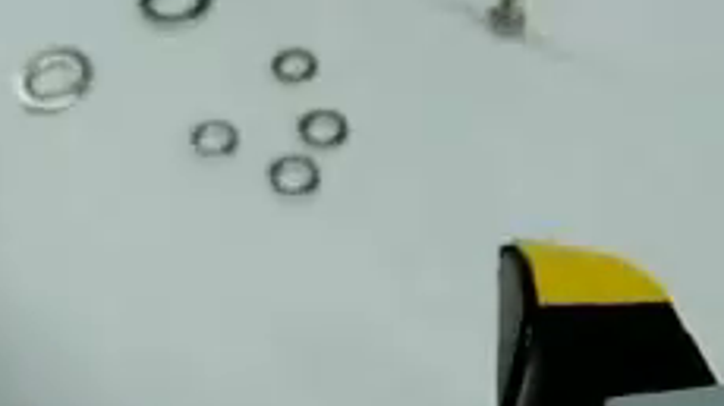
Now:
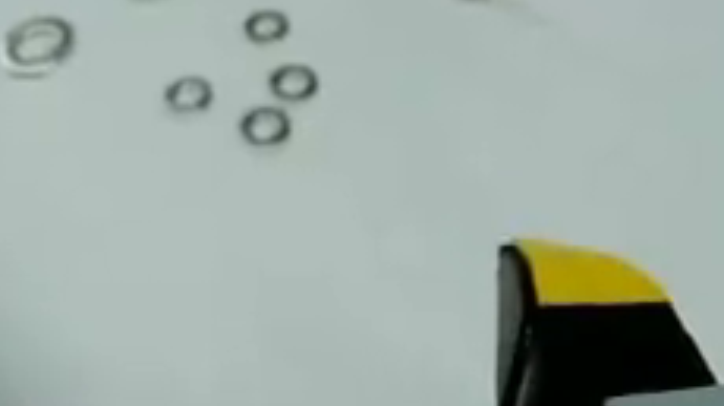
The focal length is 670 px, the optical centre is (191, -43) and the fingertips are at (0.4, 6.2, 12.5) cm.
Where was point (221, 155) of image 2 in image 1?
[245, 202]
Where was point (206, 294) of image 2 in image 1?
[229, 345]
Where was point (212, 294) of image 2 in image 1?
[235, 345]
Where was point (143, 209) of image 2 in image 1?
[164, 255]
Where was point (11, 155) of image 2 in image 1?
[26, 190]
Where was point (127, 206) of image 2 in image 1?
[148, 251]
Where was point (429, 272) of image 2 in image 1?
[452, 311]
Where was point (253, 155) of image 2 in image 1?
[279, 204]
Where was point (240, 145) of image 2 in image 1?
[266, 193]
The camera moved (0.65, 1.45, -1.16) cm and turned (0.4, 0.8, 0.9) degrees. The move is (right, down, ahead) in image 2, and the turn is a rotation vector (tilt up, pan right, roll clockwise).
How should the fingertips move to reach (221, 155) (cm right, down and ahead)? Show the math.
Match in image 1: (245, 202)
Lens distortion: too large to triangulate
Depth by eye: about 23.1 cm
Right of the camera: about 1.1 cm
Down from the camera: about 7.1 cm
Offset = (right, down, depth) - fingertips = (1.1, 7.1, 23.1) - (0.4, 6.2, 12.5) = (0.7, 0.9, 10.6) cm
If I closed now, would that point be between the fingertips? no
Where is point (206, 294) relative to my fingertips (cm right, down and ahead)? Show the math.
Match in image 1: (229, 345)
Lens distortion: too large to triangulate
Depth by eye: about 18.7 cm
Right of the camera: about 0.5 cm
Down from the camera: about 10.3 cm
Offset = (right, down, depth) - fingertips = (0.5, 10.3, 18.7) - (0.4, 6.2, 12.5) = (0.1, 4.1, 6.2) cm
If I closed now, would that point be between the fingertips? no
